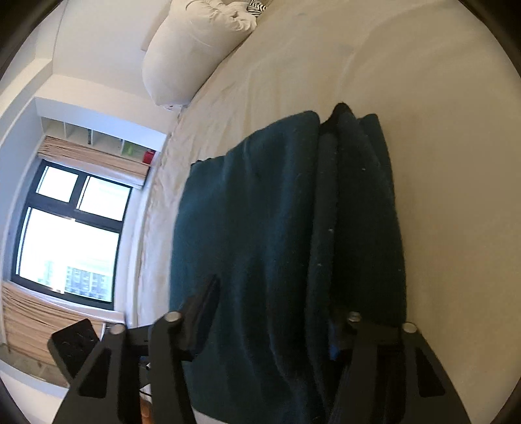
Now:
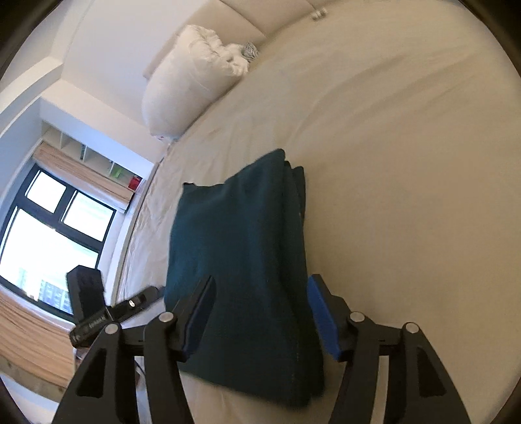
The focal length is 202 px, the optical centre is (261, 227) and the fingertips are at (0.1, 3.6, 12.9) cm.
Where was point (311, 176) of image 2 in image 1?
[388, 125]
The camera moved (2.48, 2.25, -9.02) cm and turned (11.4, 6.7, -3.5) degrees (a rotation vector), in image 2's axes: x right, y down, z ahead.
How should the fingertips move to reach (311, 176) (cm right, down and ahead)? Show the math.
Match in image 1: (388, 125)
Lens distortion: too large to triangulate
Estimated depth ≈ 22.4 cm
Right of the camera ≈ 5.7 cm
Down from the camera ≈ -5.9 cm
From the fingertips = (right, down, depth) - fingertips = (5.7, -5.9, 22.4) - (0.1, 3.6, 12.9) = (5.6, -9.5, 9.5) cm
Between the fingers? no
